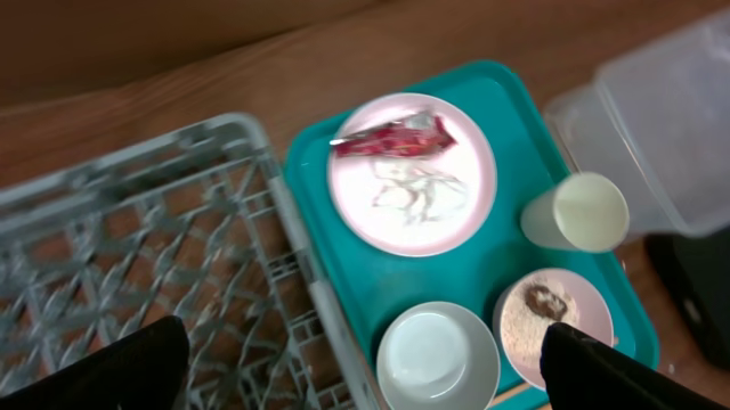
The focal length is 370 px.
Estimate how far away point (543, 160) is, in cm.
44.7
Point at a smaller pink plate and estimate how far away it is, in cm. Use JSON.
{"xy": [422, 238], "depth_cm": 41.3}
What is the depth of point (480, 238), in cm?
42.6
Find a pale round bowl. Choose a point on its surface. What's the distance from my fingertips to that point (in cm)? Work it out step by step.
Where the fingertips would meet: pixel (362, 336), depth ≈ 9.5 cm
Pale round bowl: pixel (437, 351), depth ≈ 39.7 cm
Ahead = object depth - fingertip depth = 39.7 - 9.5 = 30.2 cm
Right of the fingertips ≈ 7.7 cm
Down from the fingertips ≈ 12.3 cm
Distance = √(ahead² + right² + down²) = √(30.2² + 7.7² + 12.3²) = 33.5 cm
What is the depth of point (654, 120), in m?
0.47
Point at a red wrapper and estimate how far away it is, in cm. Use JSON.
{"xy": [412, 137], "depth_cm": 41.4}
